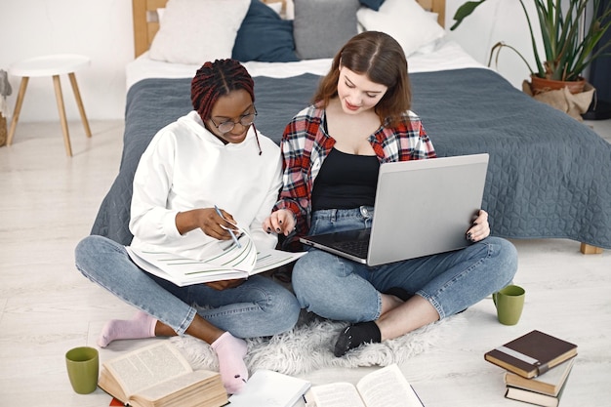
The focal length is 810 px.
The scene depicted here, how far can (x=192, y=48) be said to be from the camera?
383 cm

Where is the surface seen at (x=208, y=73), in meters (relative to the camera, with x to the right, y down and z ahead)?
(-0.25, -0.33, 2.07)

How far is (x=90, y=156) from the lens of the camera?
12.7ft

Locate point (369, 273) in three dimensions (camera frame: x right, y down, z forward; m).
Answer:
(0.18, 0.20, 2.29)

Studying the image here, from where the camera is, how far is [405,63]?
7.22ft

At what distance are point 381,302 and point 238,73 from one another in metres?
0.71

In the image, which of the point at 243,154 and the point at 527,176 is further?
the point at 527,176

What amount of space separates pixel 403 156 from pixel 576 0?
7.07 feet

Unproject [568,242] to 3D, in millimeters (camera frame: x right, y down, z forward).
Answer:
(945, 140, 2922)

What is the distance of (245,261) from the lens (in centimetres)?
193

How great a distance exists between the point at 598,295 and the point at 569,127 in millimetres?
625

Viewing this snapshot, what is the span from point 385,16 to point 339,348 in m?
2.34

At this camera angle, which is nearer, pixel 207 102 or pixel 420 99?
pixel 207 102

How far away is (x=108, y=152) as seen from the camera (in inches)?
154

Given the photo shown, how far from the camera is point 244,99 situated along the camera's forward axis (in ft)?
6.73

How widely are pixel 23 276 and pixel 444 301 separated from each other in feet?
4.41

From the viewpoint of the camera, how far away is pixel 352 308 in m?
2.13

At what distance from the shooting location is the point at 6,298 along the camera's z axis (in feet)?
8.05

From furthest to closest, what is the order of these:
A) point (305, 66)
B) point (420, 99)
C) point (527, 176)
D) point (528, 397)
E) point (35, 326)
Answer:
point (305, 66), point (420, 99), point (527, 176), point (35, 326), point (528, 397)

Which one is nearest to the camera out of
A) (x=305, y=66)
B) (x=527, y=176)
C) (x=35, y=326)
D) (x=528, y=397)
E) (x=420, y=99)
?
(x=528, y=397)

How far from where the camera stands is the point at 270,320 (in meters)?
2.10

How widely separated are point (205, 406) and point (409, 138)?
95 cm

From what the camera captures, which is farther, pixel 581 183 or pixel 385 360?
pixel 581 183
